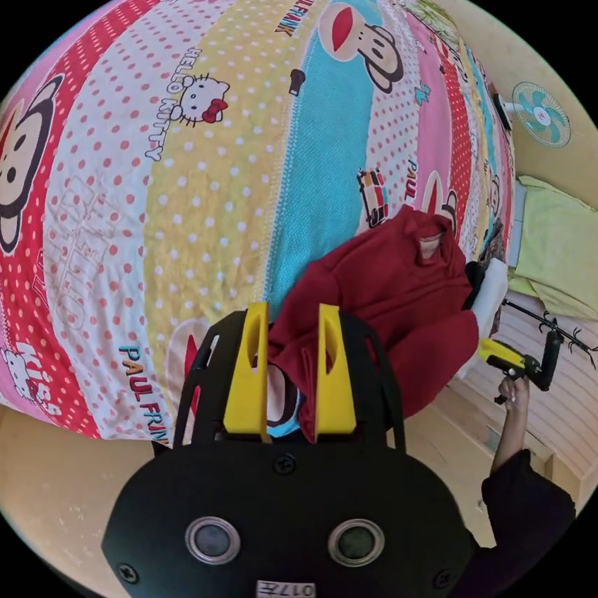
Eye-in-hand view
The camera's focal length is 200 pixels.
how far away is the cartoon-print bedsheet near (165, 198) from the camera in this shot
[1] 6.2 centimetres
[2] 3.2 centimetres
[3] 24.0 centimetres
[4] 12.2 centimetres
[4]
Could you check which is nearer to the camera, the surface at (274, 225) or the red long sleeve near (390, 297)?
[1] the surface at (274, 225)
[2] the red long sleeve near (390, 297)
[1]
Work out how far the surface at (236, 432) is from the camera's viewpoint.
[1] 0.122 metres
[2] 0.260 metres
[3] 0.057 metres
[3]
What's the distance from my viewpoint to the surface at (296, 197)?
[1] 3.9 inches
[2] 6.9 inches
[2]
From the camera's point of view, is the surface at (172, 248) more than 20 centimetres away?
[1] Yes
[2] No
[2]
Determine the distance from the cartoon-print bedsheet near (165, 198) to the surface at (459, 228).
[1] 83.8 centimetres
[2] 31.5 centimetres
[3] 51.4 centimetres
[3]
